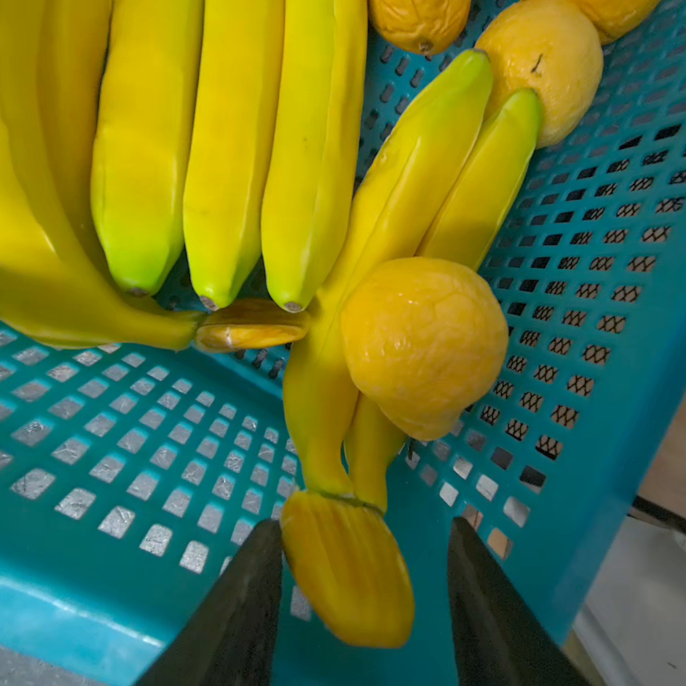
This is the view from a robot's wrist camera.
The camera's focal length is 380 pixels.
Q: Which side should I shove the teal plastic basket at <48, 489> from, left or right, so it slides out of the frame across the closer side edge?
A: right
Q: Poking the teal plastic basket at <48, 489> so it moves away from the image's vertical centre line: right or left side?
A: right
